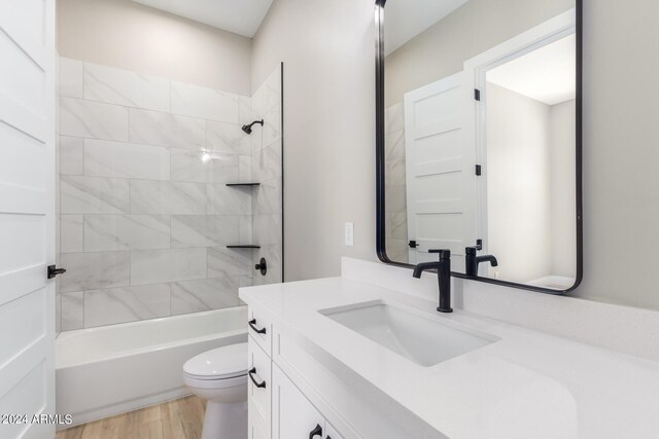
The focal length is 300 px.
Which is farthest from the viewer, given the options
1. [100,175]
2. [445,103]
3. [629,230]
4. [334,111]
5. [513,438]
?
[100,175]

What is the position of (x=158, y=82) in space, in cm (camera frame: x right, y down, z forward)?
(-139, -111, 246)

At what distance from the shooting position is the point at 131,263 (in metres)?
2.39

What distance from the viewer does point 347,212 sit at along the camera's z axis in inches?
59.7

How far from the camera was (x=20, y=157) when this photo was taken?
4.06 ft

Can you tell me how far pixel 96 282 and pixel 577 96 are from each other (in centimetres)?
288

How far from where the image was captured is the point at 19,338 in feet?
4.05

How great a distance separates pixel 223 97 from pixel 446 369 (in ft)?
9.31

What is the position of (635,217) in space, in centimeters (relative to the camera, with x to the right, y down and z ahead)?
(62, 0, 61)

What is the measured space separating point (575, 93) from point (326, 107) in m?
1.17

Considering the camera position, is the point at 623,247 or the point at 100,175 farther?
the point at 100,175

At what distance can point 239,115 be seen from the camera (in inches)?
111

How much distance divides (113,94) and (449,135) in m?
2.51

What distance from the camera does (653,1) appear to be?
60cm

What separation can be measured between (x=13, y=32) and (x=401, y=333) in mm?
1844

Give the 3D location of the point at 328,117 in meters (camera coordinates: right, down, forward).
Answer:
(0.00, -0.55, 1.65)

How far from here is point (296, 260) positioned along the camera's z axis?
201 cm

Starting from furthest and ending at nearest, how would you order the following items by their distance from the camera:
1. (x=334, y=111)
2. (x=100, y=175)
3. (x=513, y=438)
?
(x=100, y=175)
(x=334, y=111)
(x=513, y=438)

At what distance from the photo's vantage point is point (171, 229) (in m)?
2.53

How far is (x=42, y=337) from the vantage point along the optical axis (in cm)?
141

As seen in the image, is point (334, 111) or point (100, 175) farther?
point (100, 175)

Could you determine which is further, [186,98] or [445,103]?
[186,98]

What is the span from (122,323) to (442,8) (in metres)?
2.80
